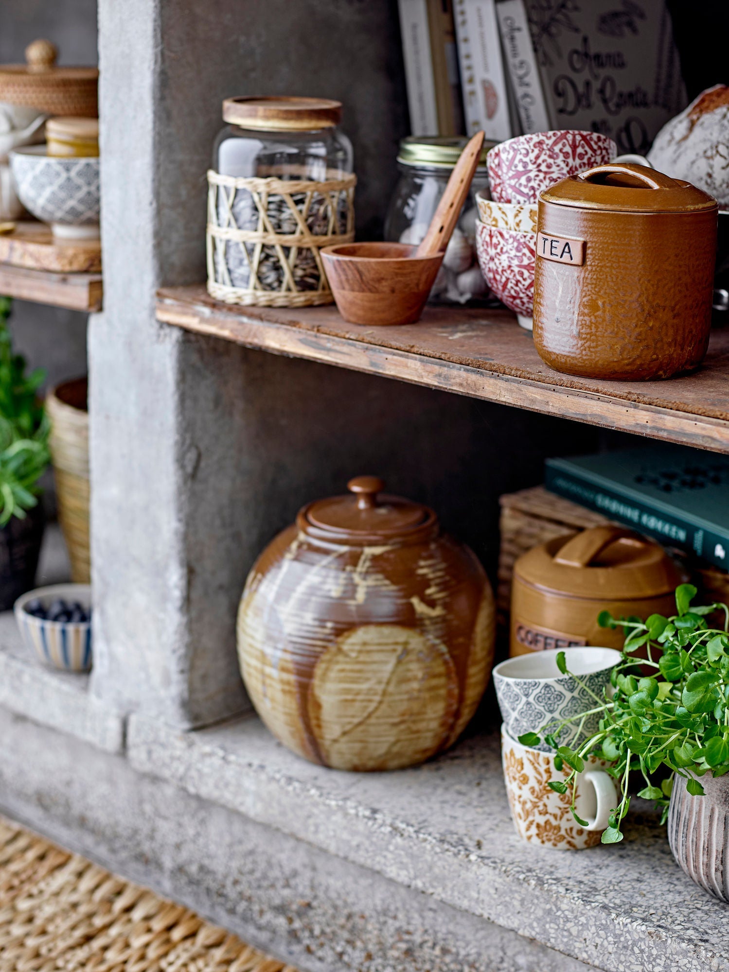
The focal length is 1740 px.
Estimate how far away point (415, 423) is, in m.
1.66
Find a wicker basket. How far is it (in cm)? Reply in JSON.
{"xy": [71, 469], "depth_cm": 171.6}
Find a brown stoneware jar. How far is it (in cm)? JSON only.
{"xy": [365, 631], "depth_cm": 137.5}
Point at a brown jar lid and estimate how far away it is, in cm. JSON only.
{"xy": [602, 564], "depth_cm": 139.8}
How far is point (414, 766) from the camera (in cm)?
144.8
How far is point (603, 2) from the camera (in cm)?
156.6
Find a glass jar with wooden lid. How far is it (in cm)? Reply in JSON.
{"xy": [277, 200], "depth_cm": 134.1}
